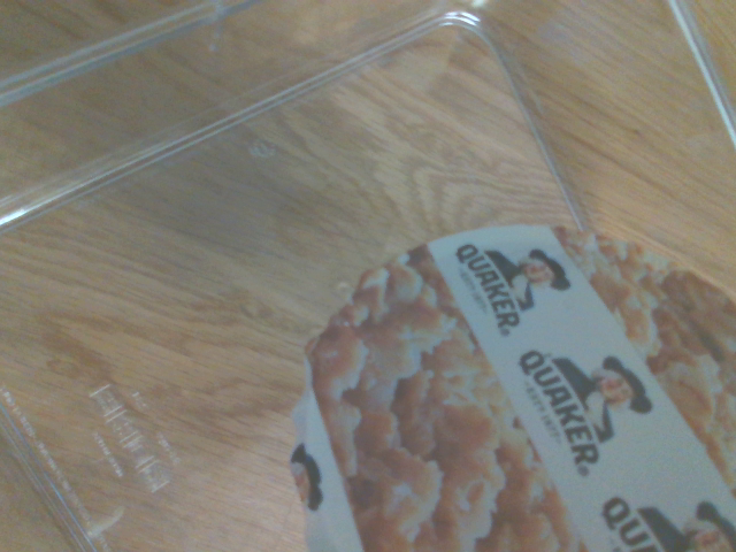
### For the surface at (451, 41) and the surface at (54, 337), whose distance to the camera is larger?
the surface at (451, 41)

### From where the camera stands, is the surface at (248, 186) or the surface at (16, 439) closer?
the surface at (16, 439)

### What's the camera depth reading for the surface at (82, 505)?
about 22.1 centimeters

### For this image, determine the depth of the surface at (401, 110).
about 28.1 centimeters

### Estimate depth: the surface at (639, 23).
about 34.0 centimeters

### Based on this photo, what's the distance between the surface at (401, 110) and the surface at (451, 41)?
about 4.0 centimeters

